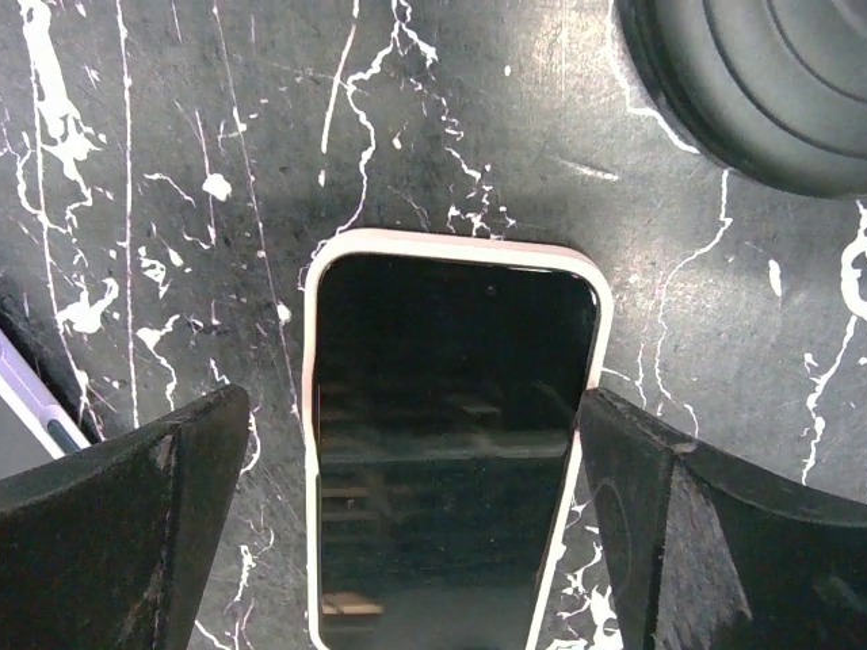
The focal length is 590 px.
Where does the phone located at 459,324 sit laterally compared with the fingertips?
In the left-right direction, the phone located at 459,324 is displaced from the claw by 12 mm to the right.
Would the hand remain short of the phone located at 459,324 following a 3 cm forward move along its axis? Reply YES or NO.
NO
